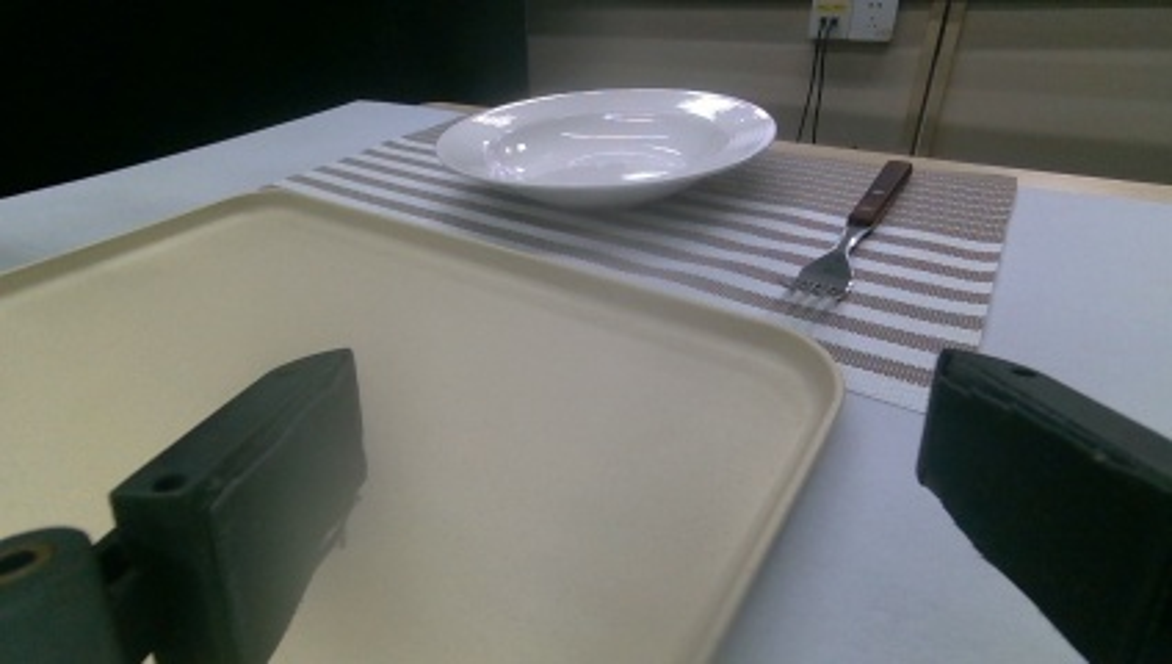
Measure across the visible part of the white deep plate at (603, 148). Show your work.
True size ≈ 19.5 cm
Edges: (438, 148), (764, 148)
Size in the image = 764 - 438 = 326 px
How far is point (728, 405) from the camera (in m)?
0.20
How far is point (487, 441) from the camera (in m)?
0.20
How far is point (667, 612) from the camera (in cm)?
14.0
